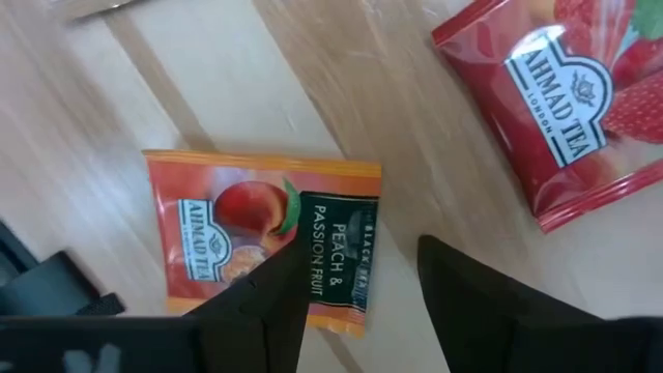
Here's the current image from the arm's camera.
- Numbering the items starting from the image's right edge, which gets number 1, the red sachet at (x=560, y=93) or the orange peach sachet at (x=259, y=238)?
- the red sachet
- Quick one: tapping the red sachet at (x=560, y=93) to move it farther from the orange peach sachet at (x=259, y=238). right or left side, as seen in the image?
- left
